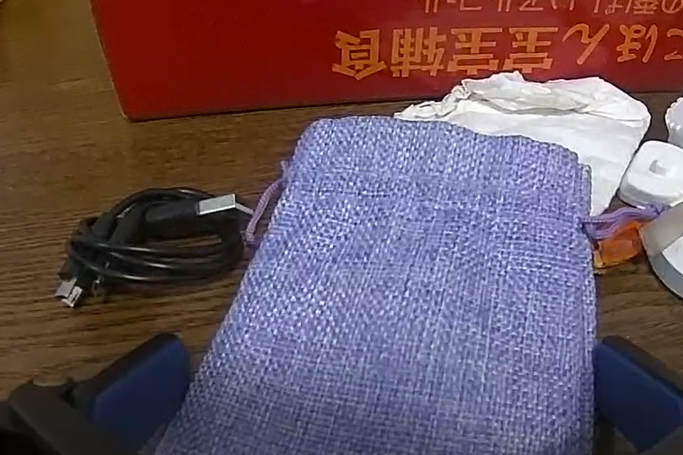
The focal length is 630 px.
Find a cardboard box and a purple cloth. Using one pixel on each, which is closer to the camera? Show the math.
Cardboard box: pixel (272, 6), depth ≈ 21.3 cm
Purple cloth: pixel (399, 355), depth ≈ 14.3 cm
Comparison: 14.3 < 21.3
Closer to the camera: purple cloth
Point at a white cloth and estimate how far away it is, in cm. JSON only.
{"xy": [587, 116], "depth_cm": 23.0}
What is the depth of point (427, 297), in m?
0.153
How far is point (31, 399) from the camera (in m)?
0.082
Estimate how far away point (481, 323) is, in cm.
14.8
